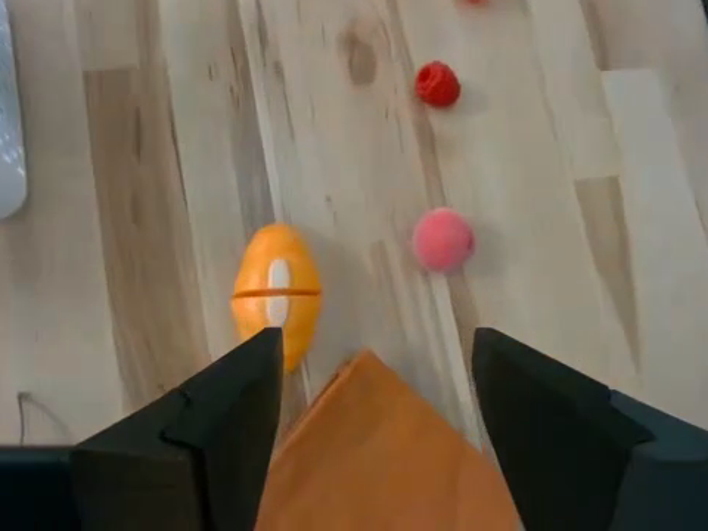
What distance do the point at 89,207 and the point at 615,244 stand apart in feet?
0.97

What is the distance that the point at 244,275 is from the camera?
0.22 meters

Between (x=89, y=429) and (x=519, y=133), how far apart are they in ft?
0.92

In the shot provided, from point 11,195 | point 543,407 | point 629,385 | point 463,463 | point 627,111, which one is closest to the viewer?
point 543,407

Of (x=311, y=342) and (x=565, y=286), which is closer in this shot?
(x=311, y=342)

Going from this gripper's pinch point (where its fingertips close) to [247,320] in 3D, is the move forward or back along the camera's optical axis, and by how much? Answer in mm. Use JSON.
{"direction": "forward", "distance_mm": 109}

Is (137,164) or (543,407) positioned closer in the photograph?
(543,407)

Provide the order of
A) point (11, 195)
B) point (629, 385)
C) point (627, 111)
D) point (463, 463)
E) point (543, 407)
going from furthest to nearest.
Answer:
point (627, 111)
point (629, 385)
point (463, 463)
point (11, 195)
point (543, 407)

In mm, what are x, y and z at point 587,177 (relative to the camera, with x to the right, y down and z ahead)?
(142, -53, 292)

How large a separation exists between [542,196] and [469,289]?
0.07 m

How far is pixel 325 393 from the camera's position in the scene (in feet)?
0.76

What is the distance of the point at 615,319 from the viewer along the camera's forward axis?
0.28 m

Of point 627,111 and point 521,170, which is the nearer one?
point 521,170

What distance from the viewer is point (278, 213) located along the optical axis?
254 millimetres

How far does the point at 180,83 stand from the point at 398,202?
5.31 inches

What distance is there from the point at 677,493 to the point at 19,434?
0.837 feet

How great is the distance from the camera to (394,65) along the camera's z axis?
281mm

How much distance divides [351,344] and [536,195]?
0.14 metres

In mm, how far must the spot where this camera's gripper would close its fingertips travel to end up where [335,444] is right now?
139

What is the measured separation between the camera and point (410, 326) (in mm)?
257

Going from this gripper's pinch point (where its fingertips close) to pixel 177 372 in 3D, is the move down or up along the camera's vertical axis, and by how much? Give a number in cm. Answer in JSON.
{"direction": "down", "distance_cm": 3.2}

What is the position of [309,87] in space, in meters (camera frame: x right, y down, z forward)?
(-0.025, -0.100, 0.269)

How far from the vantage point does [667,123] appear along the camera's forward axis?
31.0cm

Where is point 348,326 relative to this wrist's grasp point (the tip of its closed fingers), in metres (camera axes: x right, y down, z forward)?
(-0.011, 0.012, 0.141)

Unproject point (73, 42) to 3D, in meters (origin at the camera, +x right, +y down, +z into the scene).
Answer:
(-0.149, -0.118, 0.248)

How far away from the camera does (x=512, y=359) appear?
8.8 cm

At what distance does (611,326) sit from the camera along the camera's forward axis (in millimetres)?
279
